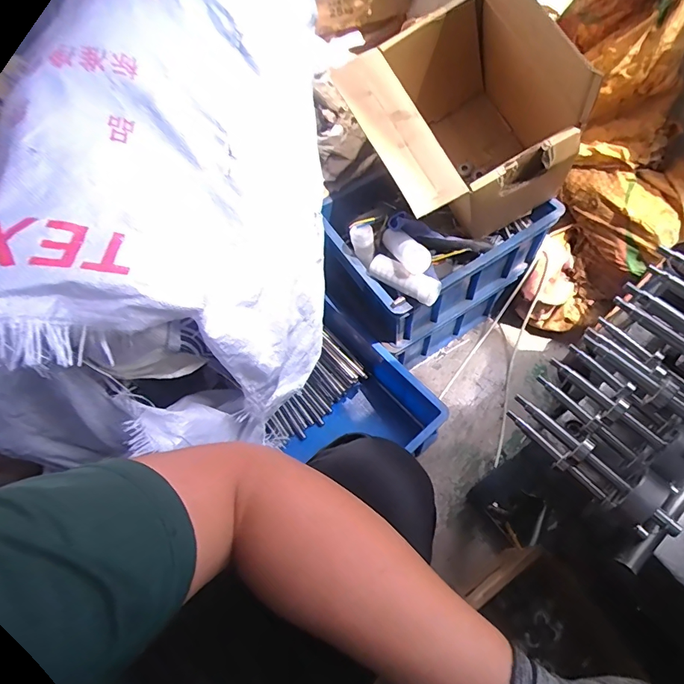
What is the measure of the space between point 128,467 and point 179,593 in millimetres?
85

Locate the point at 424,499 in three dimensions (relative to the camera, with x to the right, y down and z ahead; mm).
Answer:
(82, 153, 405)

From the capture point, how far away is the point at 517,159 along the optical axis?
633 mm

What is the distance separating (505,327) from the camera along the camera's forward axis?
0.993 metres

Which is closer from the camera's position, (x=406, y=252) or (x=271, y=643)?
(x=271, y=643)

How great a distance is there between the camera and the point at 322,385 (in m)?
0.942

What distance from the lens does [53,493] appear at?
0.814 feet

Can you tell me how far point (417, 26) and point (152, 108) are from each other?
45.9cm

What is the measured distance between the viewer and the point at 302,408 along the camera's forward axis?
93.6 cm

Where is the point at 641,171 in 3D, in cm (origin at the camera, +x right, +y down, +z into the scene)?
(61.7, -34.7, 83.6)

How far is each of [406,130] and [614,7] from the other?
0.427m

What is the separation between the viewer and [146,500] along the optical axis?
27.9 cm

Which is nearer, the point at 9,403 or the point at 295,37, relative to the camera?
the point at 9,403

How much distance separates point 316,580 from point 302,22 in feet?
2.951

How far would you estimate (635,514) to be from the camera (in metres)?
0.316

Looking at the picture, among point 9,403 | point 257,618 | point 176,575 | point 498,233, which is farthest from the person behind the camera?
point 498,233

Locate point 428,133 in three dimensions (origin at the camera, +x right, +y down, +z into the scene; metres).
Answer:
(0.141, -0.329, 0.683)

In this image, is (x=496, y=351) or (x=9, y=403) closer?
(x=9, y=403)

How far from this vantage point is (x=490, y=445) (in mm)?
884

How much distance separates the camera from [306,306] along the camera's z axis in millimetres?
656

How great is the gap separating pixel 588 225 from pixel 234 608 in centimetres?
92.2

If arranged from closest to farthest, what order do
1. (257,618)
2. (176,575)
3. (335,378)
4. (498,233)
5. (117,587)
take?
(117,587) → (176,575) → (257,618) → (498,233) → (335,378)

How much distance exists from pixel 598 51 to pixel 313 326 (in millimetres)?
712
